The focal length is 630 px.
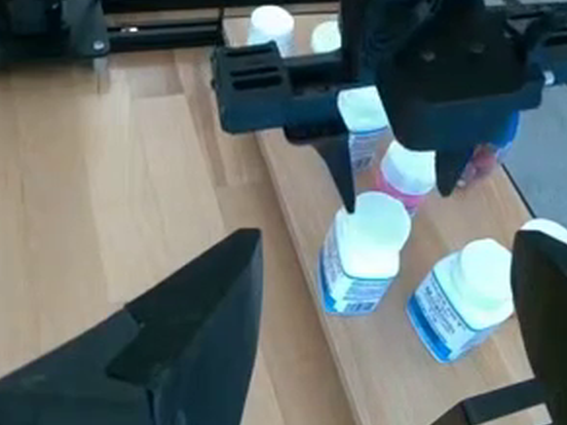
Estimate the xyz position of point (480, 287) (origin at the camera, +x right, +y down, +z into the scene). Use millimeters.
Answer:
(115, 43, 364)

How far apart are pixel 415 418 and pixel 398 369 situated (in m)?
0.03

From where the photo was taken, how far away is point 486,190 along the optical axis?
512 mm

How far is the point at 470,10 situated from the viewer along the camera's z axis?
25.3 centimetres

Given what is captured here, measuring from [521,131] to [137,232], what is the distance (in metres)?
1.62

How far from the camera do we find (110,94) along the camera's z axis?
56.3cm

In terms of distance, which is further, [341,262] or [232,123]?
[341,262]

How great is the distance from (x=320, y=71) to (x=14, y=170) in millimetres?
307

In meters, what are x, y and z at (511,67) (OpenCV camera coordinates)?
(0.091, -0.058, 0.241)

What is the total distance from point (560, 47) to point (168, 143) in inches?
13.91

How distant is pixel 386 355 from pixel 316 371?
0.06m

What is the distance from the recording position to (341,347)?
41.9 centimetres

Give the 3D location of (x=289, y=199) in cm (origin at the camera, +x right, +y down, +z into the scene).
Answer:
(0.5, -1.0, 47.7)

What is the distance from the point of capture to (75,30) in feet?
1.83

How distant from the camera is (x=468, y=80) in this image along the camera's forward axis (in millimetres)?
239

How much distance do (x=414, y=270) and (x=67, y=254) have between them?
25.3cm

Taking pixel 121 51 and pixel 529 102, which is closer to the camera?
pixel 529 102

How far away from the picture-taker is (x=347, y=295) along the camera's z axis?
0.40 meters

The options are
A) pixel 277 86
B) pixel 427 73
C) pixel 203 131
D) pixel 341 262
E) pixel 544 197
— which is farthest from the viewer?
pixel 544 197

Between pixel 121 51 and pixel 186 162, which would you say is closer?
pixel 186 162

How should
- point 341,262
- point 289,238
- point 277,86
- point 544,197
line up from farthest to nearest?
point 544,197
point 289,238
point 341,262
point 277,86

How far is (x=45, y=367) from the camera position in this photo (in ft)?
0.21

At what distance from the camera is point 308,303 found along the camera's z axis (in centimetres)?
48.1
